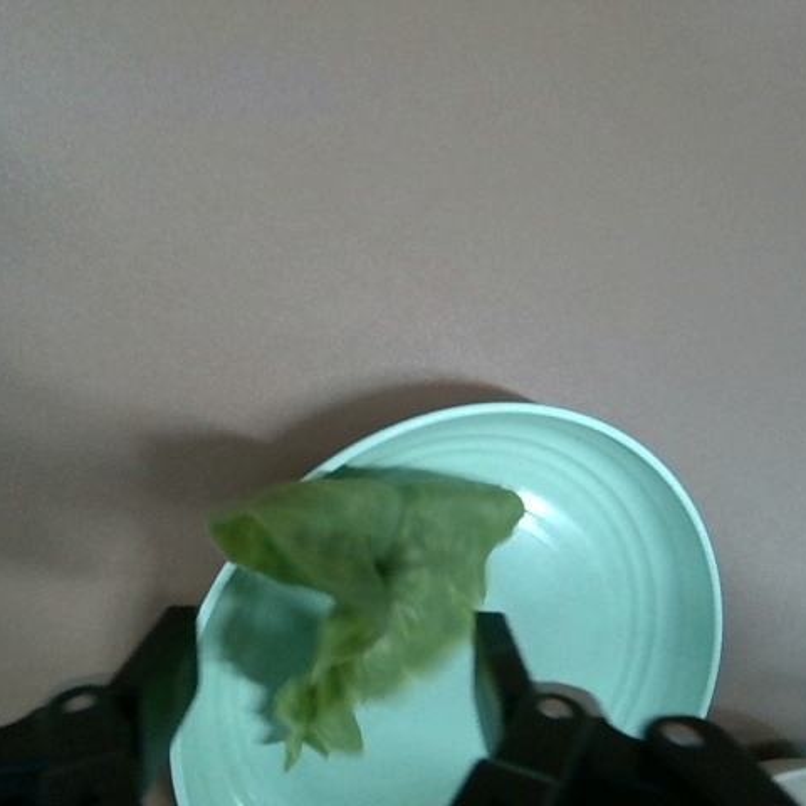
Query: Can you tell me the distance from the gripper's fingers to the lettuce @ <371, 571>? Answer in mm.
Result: 23
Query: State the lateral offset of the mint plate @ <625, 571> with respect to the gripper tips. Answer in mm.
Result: 100 right
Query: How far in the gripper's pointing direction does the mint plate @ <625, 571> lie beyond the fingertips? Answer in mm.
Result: 70
